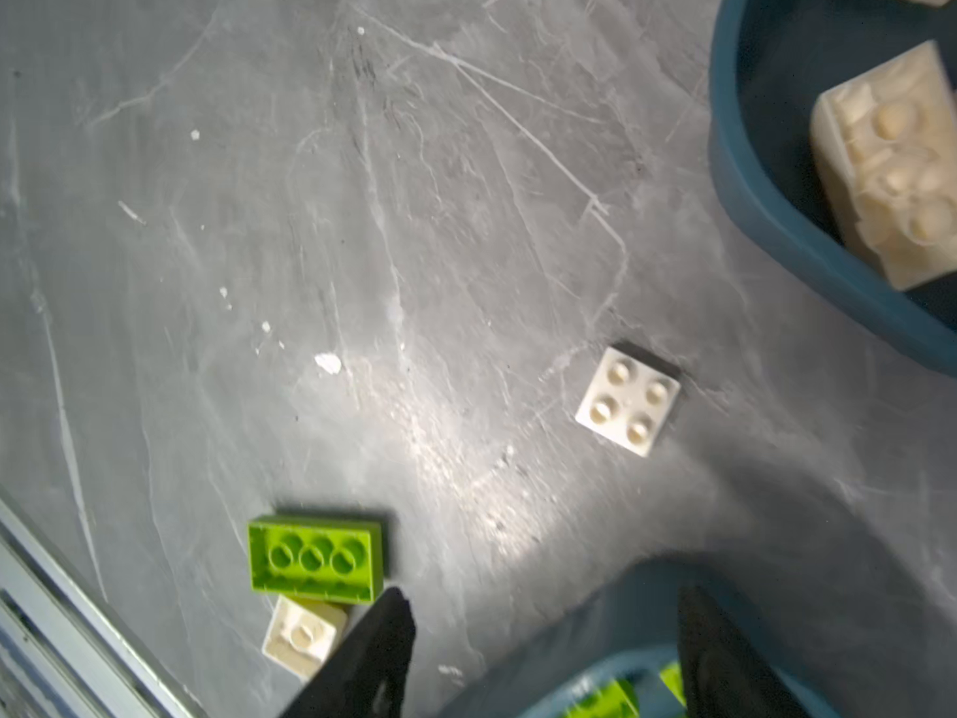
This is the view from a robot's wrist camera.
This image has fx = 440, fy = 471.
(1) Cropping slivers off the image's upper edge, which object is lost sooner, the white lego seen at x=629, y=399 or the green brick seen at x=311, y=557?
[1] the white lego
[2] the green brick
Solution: [1] the white lego
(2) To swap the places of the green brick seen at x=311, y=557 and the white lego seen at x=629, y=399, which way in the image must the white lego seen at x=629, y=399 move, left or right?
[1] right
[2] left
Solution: [2] left
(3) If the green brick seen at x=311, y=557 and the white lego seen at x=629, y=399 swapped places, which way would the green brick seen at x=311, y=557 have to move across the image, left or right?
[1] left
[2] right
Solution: [2] right
